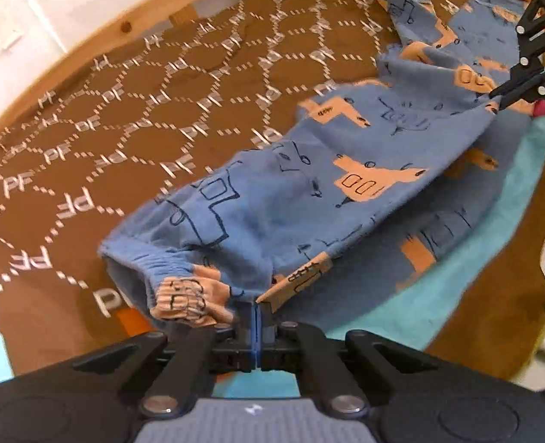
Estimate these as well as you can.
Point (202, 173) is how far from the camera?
Approx. 11.3 inches

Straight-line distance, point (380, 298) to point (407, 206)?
Approx. 3.1 inches

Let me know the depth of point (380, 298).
Approx. 7.4 inches

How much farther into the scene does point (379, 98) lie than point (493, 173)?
Approx. 3.8 inches

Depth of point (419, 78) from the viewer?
Approx. 11.5 inches

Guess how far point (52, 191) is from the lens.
Approx. 9.4 inches

